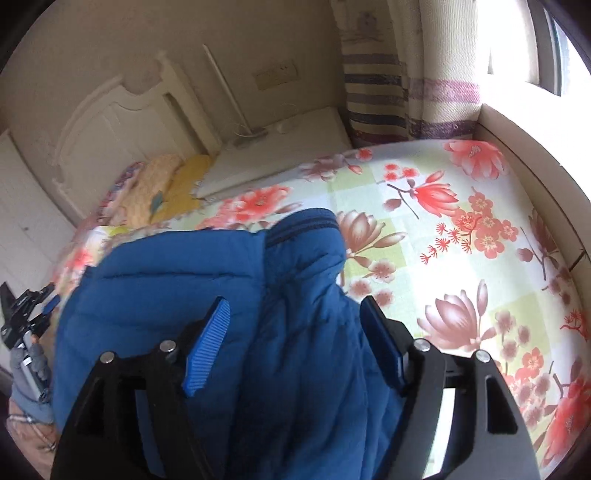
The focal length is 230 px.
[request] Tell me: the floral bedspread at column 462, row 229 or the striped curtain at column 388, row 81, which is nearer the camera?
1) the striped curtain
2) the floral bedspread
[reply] 2) the floral bedspread
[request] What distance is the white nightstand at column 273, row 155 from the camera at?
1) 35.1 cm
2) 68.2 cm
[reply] 2) 68.2 cm
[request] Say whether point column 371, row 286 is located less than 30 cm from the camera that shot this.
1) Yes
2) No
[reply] 1) Yes
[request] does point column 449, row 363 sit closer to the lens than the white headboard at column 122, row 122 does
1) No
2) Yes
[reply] 2) Yes
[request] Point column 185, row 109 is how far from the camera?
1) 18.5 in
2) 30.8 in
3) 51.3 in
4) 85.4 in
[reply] 2) 30.8 in
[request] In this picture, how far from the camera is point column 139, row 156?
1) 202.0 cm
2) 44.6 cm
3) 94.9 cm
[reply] 3) 94.9 cm
